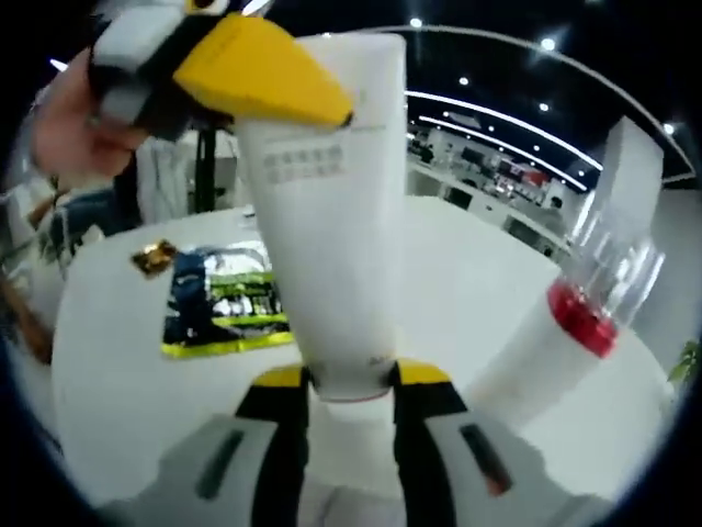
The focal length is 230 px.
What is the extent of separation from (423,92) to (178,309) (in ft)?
17.459

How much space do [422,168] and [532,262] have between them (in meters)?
2.129

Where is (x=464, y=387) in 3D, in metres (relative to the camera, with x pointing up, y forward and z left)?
(-0.108, 0.159, -0.097)

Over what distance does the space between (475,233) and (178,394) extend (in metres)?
0.713

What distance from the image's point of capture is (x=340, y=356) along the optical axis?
3.45 inches

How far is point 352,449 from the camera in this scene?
0.106 m

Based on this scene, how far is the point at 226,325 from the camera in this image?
16.1 centimetres

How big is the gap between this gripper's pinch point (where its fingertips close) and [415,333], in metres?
0.097

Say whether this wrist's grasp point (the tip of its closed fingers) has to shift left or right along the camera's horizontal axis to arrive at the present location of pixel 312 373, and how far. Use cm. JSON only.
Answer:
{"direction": "left", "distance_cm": 3.0}

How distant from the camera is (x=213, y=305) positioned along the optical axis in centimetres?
17.3

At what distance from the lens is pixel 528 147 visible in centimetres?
343.2

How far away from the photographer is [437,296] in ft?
0.892

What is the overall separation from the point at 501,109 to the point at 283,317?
4995mm

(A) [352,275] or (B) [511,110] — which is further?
(B) [511,110]

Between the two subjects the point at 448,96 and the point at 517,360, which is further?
the point at 448,96

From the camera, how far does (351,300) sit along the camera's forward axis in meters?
0.074

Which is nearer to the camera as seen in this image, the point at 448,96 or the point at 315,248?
the point at 315,248

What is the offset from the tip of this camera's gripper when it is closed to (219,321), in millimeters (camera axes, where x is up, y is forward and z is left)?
(7, 34, 119)

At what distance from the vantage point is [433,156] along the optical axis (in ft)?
15.516

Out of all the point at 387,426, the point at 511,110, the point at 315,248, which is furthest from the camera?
the point at 511,110

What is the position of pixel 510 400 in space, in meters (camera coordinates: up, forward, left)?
(-0.060, 0.068, -0.069)

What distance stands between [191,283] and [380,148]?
0.710 feet

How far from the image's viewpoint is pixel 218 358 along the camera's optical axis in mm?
138

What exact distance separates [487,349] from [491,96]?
4642 mm

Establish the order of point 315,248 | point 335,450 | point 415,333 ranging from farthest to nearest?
point 415,333
point 335,450
point 315,248

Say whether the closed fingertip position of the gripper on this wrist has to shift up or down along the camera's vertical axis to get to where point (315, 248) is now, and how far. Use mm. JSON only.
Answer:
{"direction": "up", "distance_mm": 59}

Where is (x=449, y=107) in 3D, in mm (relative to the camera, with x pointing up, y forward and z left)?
(3464, 3932, -2182)
